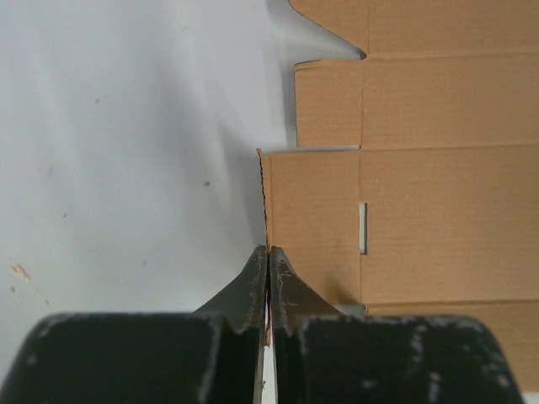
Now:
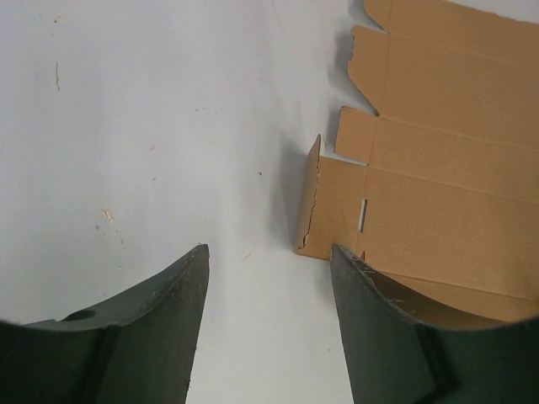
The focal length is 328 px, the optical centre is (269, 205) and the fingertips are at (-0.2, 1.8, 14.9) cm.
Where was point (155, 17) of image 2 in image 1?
out of view
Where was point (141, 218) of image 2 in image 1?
[63, 269]
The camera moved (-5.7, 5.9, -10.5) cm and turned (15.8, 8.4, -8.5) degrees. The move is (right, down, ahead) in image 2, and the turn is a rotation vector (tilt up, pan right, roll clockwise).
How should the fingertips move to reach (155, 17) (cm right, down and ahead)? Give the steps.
Same point in image 1: out of view, so can't triangulate
Depth by eye: about 29.5 cm
Right of the camera: about -10.3 cm
Down from the camera: about -17.1 cm
Offset = (right, down, depth) - fingertips = (-10.3, -17.1, 29.5) - (-0.2, 1.8, 14.9) = (-10.1, -18.9, 14.6) cm
Would the fingertips close on that exact spot? no
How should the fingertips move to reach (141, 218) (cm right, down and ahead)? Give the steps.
Same point in image 1: (63, 269)
Lens distortion: small
Without the rotation = (63, 269) rotated by (-15.8, -8.4, 8.5) degrees = (-52, 342)
Disparity in x = -52 - 141 = -193 px
Pixels from centre = -52 - 269 = -321 px
Depth = (focal length * move right - pixels from centre * move ahead) / disparity = (328 * (-5.7) - (-321) * (-10.5)) / (-193) = (-1869.6 - 3370.5) / (-193) = -5240.1 / (-193) = 27.2 cm
Right of the camera = (x - centre x) * depth / focal length = (141 - 269) * 27.2 / 328 = -10.6 cm
Down from the camera = (y - centre y) * depth / focal length = (218 - 205) * 27.2 / 328 = 1.1 cm
Offset = (right, down, depth) - fingertips = (-10.6, 1.1, 27.2) - (-0.2, 1.8, 14.9) = (-10.4, -0.7, 12.3) cm
Would the fingertips close on that exact spot? no
